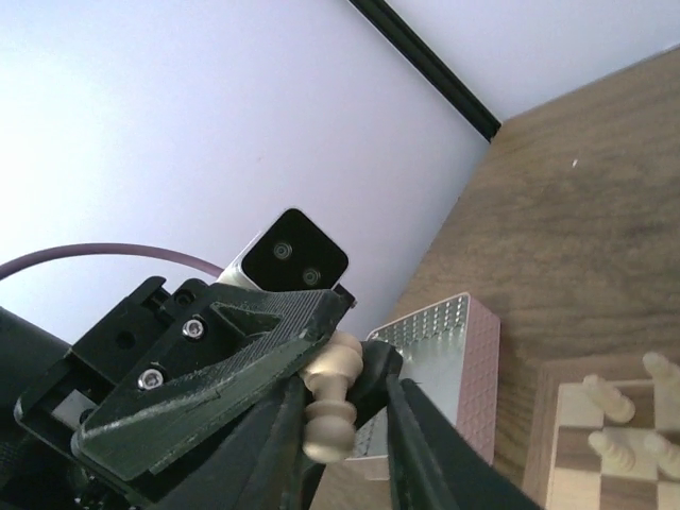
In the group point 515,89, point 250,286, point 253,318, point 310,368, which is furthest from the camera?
point 515,89

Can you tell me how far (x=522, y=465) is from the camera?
1.082ft

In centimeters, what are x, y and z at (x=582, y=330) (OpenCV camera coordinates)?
(21.5, 6.7, 36.0)

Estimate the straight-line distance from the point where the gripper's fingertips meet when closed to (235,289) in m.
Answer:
0.063

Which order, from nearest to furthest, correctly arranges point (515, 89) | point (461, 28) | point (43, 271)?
point (43, 271)
point (461, 28)
point (515, 89)

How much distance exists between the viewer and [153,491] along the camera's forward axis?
0.119 metres

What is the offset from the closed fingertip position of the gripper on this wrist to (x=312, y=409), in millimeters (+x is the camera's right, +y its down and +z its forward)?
(-7, -1, -6)

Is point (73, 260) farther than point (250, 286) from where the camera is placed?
Yes

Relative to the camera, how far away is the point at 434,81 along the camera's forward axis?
0.774 m

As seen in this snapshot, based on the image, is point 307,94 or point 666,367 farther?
point 307,94

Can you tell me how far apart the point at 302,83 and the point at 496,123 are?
0.388 metres

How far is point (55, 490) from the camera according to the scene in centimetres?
19.4

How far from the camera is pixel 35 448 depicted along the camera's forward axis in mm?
181

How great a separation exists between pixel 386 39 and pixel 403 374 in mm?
586

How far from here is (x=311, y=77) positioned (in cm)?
69.1

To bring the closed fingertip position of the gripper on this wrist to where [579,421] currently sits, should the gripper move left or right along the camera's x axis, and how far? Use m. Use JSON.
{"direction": "right", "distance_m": 0.169}

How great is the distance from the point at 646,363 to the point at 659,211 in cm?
20.3

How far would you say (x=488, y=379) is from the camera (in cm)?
39.3

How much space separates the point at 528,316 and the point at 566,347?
2.46 inches

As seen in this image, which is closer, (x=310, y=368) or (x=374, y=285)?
(x=310, y=368)

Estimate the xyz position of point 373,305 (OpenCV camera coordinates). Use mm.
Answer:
(61, 87, 718)

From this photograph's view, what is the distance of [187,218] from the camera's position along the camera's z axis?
0.607 meters

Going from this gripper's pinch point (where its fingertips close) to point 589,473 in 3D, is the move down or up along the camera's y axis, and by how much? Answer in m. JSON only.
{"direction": "down", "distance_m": 0.106}

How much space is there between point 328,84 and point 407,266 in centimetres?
34.3

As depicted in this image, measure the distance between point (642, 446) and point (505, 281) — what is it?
0.811 ft

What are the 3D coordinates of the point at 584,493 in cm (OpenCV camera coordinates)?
(15.6, 15.1, 25.9)

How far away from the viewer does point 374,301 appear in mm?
719
